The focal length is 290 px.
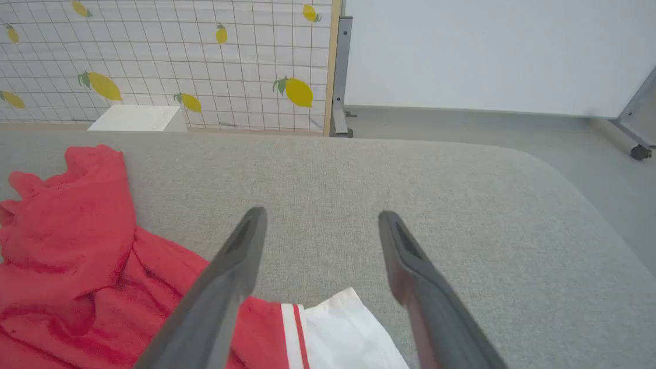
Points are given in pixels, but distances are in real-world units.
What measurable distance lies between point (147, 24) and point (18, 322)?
0.790m

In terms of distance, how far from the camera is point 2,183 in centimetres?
29.1

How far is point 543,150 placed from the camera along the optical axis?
1.065 meters

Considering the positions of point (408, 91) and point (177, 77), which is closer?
point (177, 77)

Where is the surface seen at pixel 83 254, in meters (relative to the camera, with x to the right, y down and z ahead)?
(-0.192, 0.055, 0.209)

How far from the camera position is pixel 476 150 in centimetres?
43.1

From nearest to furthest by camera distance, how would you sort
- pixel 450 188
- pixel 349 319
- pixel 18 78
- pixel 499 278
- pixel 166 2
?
1. pixel 349 319
2. pixel 499 278
3. pixel 450 188
4. pixel 166 2
5. pixel 18 78

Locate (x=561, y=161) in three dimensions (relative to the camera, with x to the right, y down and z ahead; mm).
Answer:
(819, -81, 1032)

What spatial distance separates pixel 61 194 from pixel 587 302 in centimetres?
47.7

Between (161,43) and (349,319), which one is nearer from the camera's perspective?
(349,319)

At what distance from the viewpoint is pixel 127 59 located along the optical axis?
772 millimetres

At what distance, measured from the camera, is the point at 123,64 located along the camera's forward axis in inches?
30.83

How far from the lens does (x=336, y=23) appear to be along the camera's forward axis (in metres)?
0.740

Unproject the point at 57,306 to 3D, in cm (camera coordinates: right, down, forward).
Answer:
(-18.8, 8.5, 18.1)

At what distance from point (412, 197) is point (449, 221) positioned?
4.5cm

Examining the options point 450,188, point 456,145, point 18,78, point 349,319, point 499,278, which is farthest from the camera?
point 18,78

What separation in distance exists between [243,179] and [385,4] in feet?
2.676

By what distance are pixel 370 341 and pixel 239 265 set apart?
0.165m

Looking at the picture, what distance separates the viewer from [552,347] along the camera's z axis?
224 millimetres

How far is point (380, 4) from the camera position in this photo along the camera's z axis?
878 mm

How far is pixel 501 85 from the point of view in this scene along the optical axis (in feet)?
3.515

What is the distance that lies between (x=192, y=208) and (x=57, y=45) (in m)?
0.864

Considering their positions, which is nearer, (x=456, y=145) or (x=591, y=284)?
(x=591, y=284)
